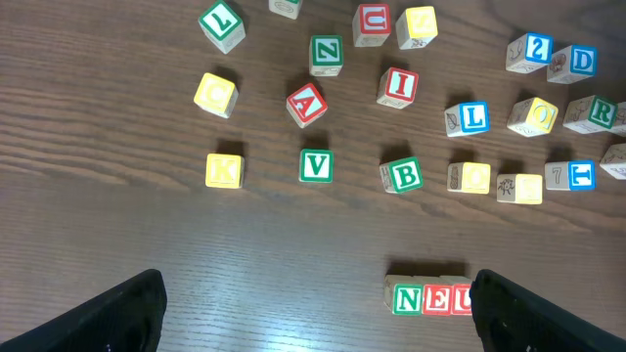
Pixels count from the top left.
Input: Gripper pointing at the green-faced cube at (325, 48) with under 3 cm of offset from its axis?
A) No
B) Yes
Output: A)
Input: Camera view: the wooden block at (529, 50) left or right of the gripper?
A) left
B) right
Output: B)
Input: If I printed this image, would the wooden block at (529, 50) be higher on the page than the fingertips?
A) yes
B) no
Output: A)
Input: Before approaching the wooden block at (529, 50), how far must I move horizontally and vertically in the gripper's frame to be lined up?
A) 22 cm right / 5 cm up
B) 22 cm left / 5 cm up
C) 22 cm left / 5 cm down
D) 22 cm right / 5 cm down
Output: A)
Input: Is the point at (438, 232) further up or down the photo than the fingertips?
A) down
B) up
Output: B)
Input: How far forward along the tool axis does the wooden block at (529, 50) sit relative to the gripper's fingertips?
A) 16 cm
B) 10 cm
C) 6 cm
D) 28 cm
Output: D)
